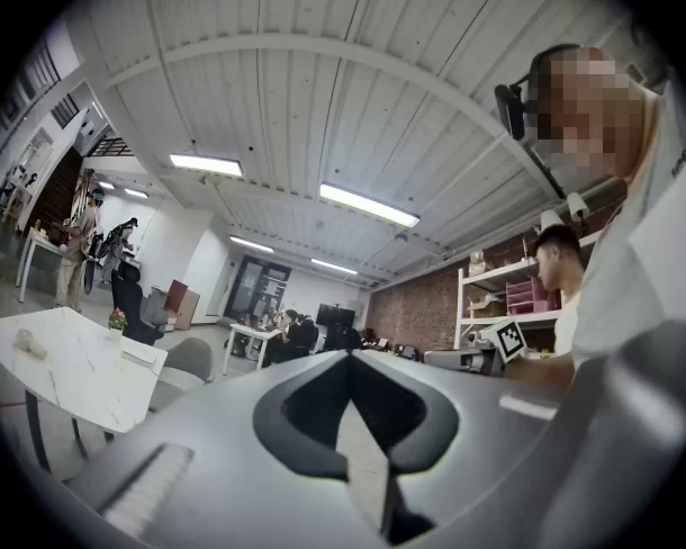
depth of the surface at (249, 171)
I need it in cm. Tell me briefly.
The range from the camera to the surface at (249, 171) is 213.4cm.

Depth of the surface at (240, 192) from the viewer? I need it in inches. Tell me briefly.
The distance from the camera to the surface at (240, 192) is 92.7in.

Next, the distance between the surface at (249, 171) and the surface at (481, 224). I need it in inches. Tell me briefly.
A straight line from the surface at (249, 171) to the surface at (481, 224) would be 142.2in long.

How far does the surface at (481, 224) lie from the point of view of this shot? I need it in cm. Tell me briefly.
The surface at (481, 224) is at a depth of 203.5cm.

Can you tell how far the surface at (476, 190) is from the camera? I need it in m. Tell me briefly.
The camera is separated from the surface at (476, 190) by 1.559m.

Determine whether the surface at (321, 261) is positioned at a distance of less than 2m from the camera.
nope

